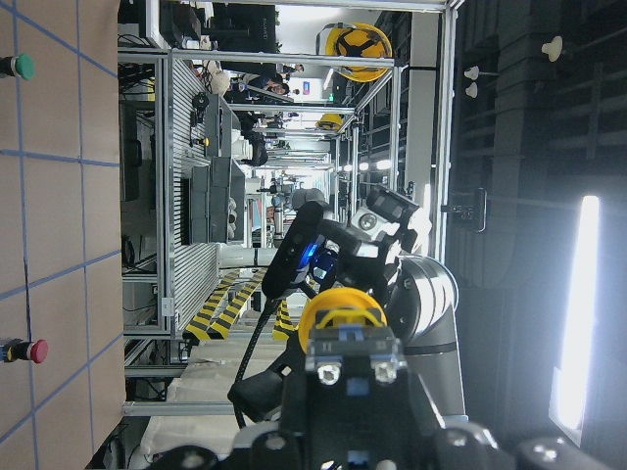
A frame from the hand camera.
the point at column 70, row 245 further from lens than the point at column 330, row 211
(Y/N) Y
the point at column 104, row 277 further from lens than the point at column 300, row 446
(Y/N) Y
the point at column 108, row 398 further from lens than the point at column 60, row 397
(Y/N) Y
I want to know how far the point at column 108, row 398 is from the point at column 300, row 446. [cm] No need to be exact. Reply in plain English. That's roughly 124 cm.
